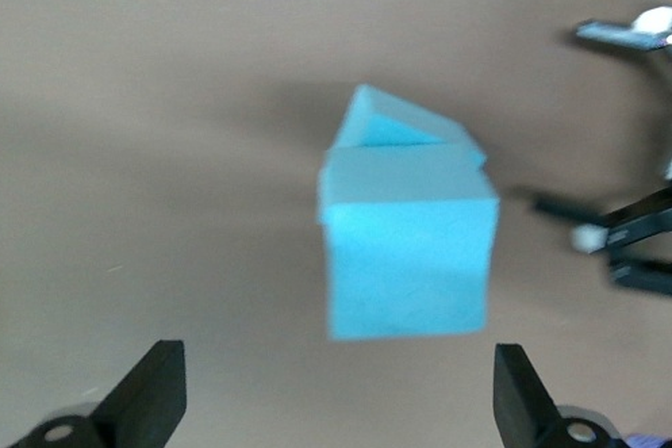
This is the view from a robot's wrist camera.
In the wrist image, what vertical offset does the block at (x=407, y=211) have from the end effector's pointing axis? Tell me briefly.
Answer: About 4 centimetres up.
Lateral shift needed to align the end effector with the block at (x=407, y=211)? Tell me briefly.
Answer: Maybe 2 centimetres right.
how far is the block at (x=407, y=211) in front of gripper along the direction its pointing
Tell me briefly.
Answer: 3 centimetres from the fingertips.
